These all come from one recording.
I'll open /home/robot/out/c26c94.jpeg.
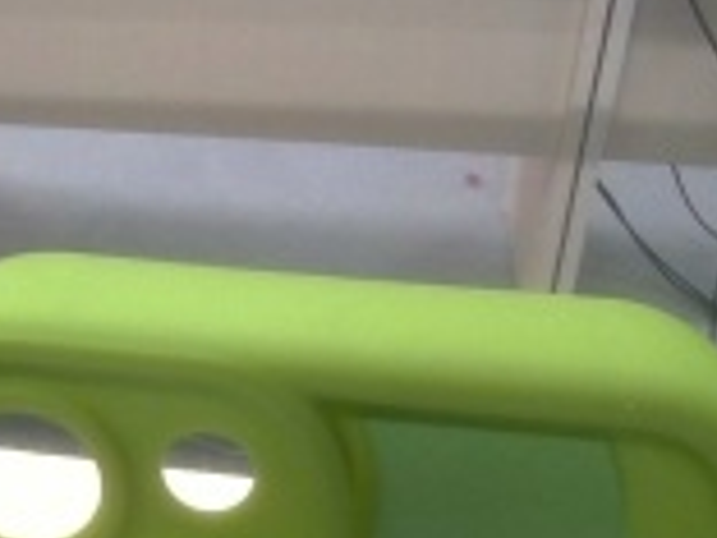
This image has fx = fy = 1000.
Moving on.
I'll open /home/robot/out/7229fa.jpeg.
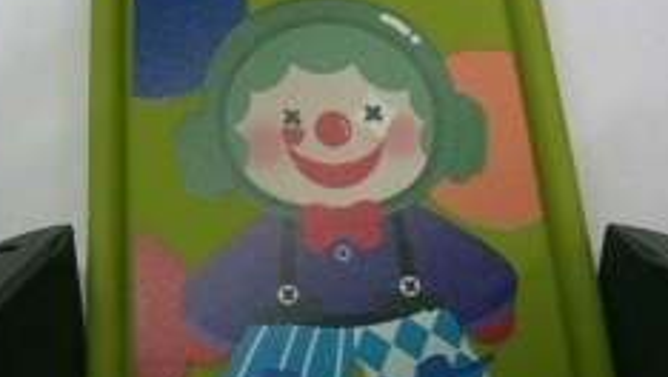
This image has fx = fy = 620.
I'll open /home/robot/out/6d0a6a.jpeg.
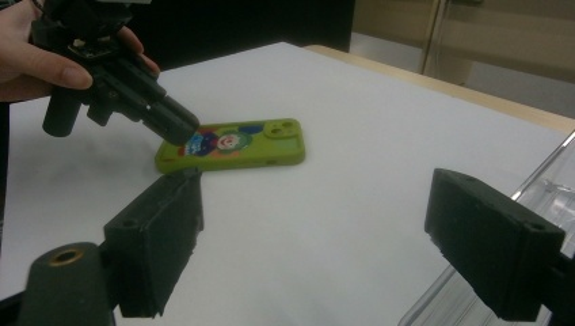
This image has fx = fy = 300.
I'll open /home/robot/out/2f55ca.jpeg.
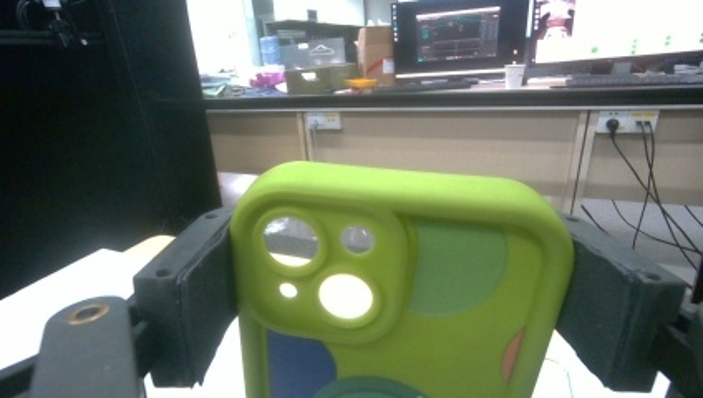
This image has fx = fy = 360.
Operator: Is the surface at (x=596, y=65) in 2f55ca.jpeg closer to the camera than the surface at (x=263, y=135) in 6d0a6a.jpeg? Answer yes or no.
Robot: No
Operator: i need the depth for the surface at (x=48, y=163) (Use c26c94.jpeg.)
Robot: Approximately 2.20 meters
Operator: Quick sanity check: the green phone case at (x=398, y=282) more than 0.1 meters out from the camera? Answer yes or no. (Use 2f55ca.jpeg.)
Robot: No
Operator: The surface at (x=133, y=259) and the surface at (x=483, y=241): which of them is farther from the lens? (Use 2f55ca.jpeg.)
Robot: The surface at (x=133, y=259)
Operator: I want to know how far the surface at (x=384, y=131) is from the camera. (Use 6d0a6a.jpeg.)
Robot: Approximately 0.34 meters
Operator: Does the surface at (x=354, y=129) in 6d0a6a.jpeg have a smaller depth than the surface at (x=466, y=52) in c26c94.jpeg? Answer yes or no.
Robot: Yes
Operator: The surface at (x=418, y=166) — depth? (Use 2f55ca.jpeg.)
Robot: Approximately 1.65 meters
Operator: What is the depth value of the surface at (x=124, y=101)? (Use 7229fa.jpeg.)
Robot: Approximately 0.10 meters
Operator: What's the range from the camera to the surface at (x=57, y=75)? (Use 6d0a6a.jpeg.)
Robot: Approximately 0.21 meters
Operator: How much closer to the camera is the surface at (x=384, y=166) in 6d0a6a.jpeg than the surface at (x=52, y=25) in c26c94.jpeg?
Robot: 1.18 meters
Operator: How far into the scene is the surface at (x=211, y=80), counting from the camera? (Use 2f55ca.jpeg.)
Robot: Approximately 1.96 meters
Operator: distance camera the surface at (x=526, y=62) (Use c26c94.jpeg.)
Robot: Approximately 1.46 meters
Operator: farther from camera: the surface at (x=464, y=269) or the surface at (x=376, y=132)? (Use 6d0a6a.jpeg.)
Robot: The surface at (x=376, y=132)
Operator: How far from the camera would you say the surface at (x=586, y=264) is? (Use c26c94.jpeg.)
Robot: Approximately 1.92 meters
